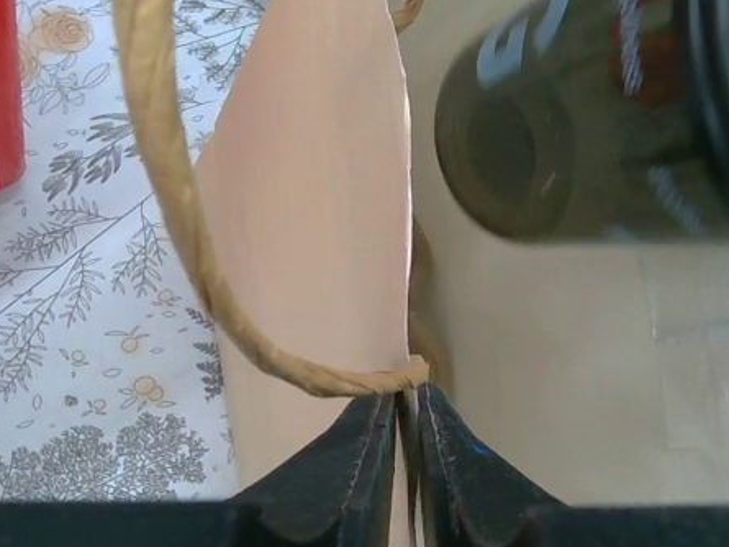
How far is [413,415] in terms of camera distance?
12.8 centimetres

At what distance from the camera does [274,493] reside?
80mm

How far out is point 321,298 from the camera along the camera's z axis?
0.172 metres

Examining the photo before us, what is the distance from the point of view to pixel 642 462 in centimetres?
20.6

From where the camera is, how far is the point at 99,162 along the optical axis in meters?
0.384

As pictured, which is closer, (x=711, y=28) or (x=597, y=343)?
(x=711, y=28)

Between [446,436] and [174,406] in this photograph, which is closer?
[446,436]

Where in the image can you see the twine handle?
[169,213]

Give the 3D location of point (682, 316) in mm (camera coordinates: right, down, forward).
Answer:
(99, 13, 193)

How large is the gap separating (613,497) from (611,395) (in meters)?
0.037

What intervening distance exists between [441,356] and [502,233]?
0.145 meters

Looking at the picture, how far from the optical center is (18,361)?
346mm

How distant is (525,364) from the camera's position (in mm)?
262

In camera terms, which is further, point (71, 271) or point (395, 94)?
point (71, 271)

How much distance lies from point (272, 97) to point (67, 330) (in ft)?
0.731

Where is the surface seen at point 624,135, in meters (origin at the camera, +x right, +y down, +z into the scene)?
(0.055, -0.029, 0.134)

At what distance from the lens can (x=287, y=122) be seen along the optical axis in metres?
0.189

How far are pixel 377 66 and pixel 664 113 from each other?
0.198 feet
